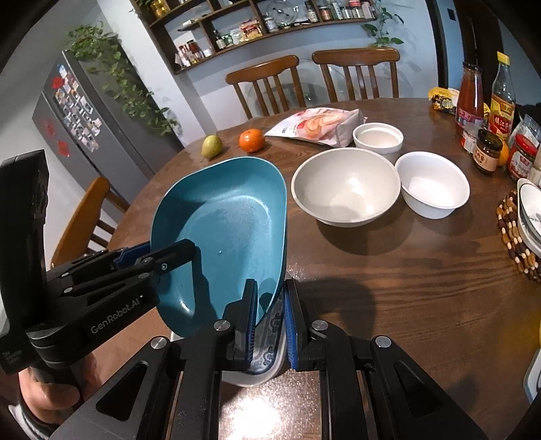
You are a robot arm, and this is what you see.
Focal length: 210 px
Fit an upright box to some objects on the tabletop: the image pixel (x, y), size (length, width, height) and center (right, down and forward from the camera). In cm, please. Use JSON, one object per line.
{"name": "white bowl", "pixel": [352, 187], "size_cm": [13.4, 13.0, 5.4], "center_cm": [10.6, -3.9, 27.4]}

